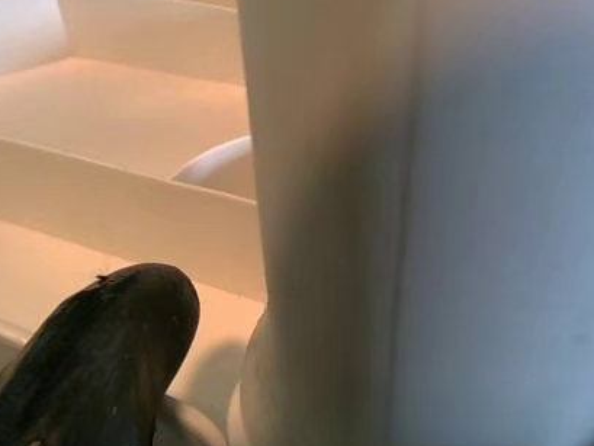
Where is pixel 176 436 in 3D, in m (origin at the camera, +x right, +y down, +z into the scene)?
(-0.020, 0.035, 0.096)

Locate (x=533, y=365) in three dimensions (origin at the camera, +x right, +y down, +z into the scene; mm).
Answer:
(23, 14, 56)

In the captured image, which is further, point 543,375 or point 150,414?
point 150,414

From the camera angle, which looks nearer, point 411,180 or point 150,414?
point 411,180

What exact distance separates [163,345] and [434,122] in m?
0.052

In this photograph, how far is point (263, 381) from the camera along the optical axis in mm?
75

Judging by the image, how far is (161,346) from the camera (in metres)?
0.084

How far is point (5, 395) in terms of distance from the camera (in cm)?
6.2

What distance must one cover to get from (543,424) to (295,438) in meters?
0.027

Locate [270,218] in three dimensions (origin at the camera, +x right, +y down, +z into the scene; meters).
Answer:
(-0.003, 0.000, 0.062)

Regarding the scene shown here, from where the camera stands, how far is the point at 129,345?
0.076 meters

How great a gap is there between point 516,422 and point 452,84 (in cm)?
3.4

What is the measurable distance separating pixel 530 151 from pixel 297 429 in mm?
40

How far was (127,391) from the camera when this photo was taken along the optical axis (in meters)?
0.073

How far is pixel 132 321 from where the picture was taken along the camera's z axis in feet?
0.253

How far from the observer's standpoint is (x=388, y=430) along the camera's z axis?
6.0 cm

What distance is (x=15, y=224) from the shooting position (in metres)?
0.182

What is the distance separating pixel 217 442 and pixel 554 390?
0.169ft

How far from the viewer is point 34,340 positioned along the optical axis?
69mm

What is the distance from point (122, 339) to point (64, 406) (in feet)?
0.041
